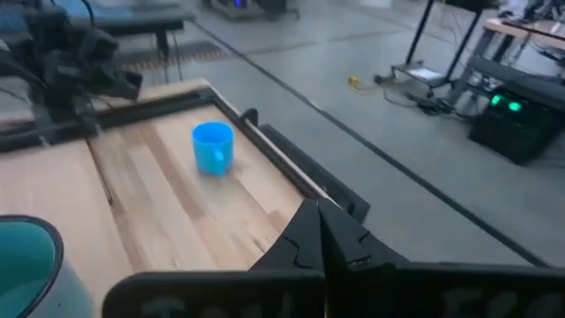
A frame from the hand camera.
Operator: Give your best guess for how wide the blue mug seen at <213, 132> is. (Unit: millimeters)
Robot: It's about 79 millimeters across.
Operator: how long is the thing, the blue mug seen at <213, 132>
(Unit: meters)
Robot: That's around 0.11 meters.
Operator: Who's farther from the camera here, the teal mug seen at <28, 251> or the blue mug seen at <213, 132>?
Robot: The blue mug is more distant.
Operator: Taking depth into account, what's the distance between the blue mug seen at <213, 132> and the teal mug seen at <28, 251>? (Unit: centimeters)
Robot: Just about 36 centimeters.
